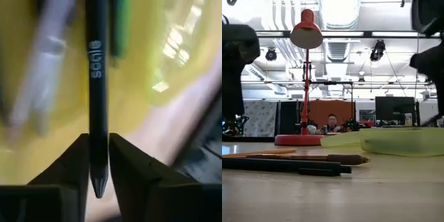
1. Does the black pen at pixel (96, 92) lie beyond 5 cm of the camera?
Yes
2. Estimate depth: the spot at pixel (72, 118). Answer in centimeters. Leave out the unit.
19.1
3. If I'm looking through this camera, how far away is the spot at pixel (62, 142)? Answer in centimeters. Leave out the unit.
19.8
4. What distance is there between the black pen at pixel (96, 92) and the spot at pixel (124, 172)? Answer in centimeters. Leave out the unit.
3.8
5. What is the depth value of the spot at pixel (124, 172)? Answer in centimeters. Leave out the unit.
8.2
6. Distance of the spot at pixel (179, 37) from the lens? Answer in centimeters. Leave out the unit.
24.0
7. Between the spot at pixel (131, 134) and the spot at pixel (174, 111), which is at greater depth?
spot at pixel (174, 111)
